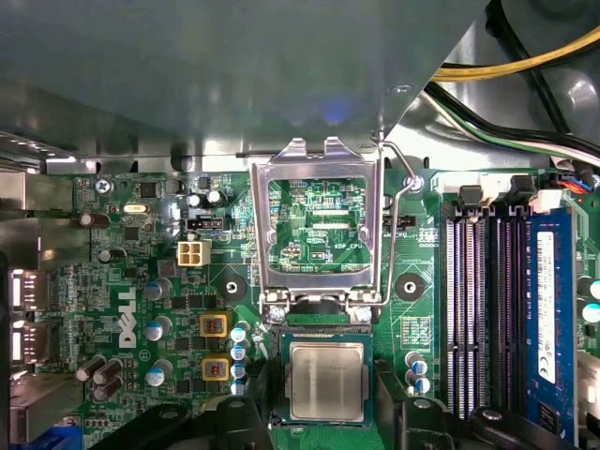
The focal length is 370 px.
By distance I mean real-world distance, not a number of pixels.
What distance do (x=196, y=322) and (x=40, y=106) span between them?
9.9 centimetres

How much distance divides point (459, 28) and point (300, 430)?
156 millimetres

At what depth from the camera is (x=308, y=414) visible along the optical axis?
0.153 m

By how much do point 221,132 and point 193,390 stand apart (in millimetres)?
110

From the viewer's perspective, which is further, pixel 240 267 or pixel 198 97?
pixel 240 267

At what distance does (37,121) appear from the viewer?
11.5 cm

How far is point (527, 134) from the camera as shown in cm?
15.1

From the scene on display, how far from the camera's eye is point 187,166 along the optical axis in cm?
16.7

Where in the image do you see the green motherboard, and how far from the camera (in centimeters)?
(132, 310), 16.2 centimeters

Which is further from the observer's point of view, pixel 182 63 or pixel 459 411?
pixel 459 411

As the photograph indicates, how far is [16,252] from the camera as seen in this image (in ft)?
0.438

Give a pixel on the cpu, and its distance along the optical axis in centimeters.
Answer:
(327,380), 15.2 centimeters

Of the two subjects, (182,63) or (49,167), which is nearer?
(182,63)

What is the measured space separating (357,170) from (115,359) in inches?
5.19

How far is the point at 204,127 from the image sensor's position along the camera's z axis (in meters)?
0.123

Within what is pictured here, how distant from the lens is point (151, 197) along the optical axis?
162mm

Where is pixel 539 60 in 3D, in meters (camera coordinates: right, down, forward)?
(0.075, -0.053, 0.116)

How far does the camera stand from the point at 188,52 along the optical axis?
7.1cm

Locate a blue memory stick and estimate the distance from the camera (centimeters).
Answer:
(548,310), 13.3 centimeters

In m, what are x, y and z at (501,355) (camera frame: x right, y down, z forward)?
(0.081, 0.051, 0.149)
